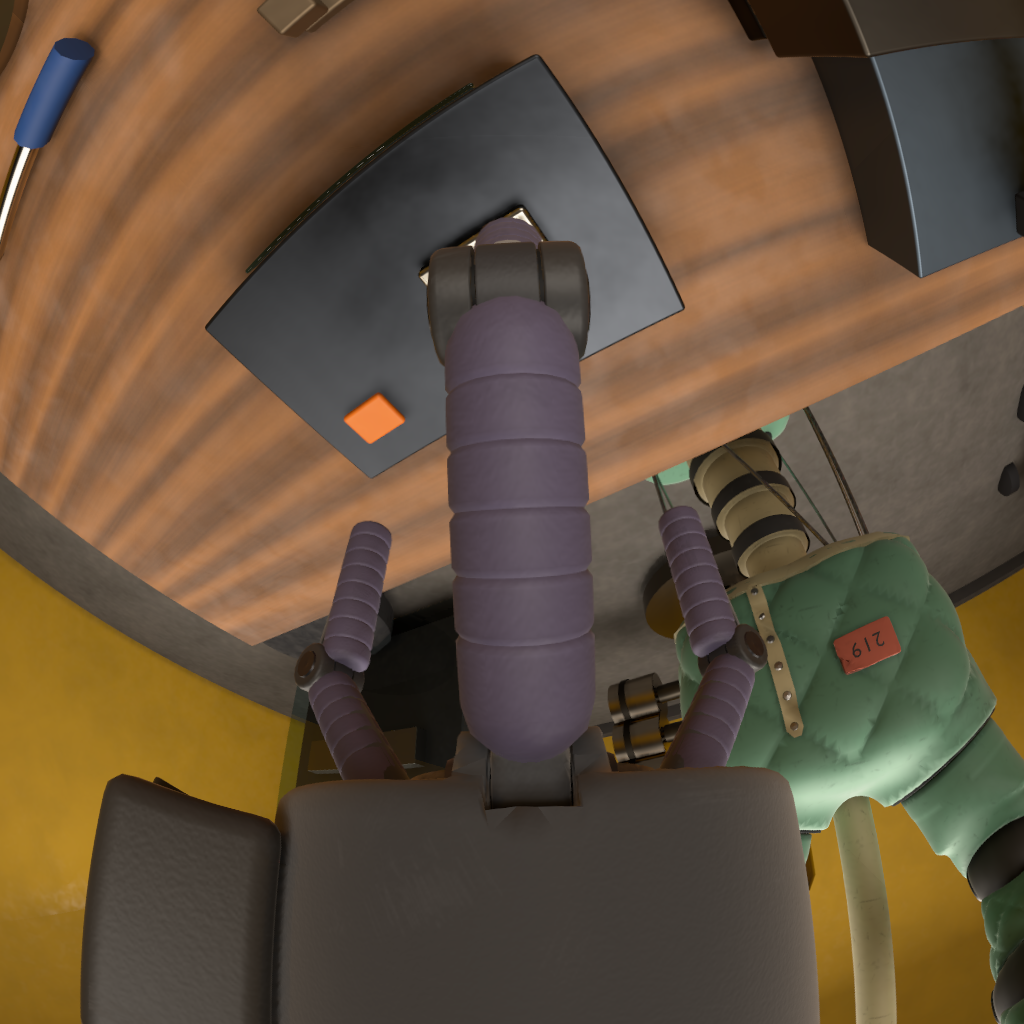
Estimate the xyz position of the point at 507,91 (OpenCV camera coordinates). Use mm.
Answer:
(-2, -142, 118)

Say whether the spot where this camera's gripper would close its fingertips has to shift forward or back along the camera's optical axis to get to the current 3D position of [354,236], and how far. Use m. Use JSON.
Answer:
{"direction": "forward", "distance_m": 0.024}

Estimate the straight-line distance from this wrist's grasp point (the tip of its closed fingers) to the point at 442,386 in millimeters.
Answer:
94

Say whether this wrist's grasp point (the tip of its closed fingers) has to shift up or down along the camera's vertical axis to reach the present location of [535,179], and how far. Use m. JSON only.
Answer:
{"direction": "up", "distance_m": 0.103}

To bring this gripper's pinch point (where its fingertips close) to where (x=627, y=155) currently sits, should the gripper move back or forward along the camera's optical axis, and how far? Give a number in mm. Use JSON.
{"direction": "forward", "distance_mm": 44}

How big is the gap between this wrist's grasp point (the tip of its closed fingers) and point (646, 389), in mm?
174

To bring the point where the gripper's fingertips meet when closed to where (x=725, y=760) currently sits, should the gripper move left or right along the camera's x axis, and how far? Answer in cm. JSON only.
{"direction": "right", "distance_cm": 4.4}

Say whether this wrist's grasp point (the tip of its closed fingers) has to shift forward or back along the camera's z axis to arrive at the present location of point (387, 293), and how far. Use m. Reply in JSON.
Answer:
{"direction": "forward", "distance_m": 0.044}

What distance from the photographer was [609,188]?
14.5 centimetres

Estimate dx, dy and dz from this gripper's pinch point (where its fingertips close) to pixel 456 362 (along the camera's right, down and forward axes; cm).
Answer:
(-0.8, 0.2, -8.8)

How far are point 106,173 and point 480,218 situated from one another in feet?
0.732

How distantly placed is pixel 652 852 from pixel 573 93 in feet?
0.808

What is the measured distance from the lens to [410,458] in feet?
1.027

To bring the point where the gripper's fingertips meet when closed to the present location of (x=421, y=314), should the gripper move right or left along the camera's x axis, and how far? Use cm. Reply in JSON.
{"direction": "left", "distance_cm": 4.0}

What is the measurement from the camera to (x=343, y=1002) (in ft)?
0.084

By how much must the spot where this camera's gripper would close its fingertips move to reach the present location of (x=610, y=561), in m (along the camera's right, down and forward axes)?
(0.354, 0.195, 1.579)

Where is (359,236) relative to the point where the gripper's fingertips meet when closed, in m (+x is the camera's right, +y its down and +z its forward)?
(-0.061, -0.089, 0.025)

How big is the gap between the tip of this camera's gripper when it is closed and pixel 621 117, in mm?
171

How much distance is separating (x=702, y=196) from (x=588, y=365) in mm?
115

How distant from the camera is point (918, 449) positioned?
129.9 centimetres
